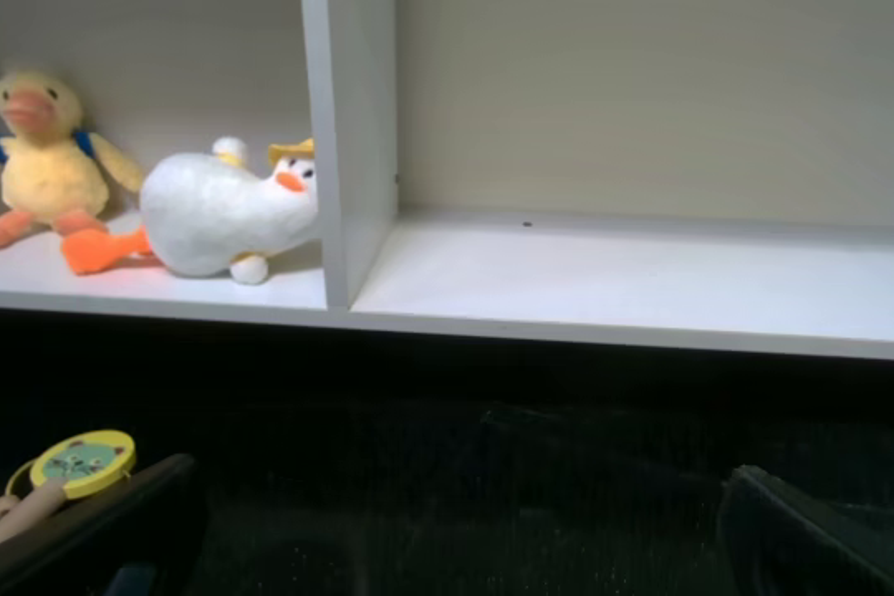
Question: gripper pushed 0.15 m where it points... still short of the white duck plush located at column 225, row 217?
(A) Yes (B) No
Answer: A

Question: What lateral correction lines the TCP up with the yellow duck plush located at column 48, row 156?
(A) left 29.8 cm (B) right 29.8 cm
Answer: A

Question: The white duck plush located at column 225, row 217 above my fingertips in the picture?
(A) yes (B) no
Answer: A

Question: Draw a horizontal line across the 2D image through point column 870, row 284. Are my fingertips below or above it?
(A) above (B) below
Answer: B

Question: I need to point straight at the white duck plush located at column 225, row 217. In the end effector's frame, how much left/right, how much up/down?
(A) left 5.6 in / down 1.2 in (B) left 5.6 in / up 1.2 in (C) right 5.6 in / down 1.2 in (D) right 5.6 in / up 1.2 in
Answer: A

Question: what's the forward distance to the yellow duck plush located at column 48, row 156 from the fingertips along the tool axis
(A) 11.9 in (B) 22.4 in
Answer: A

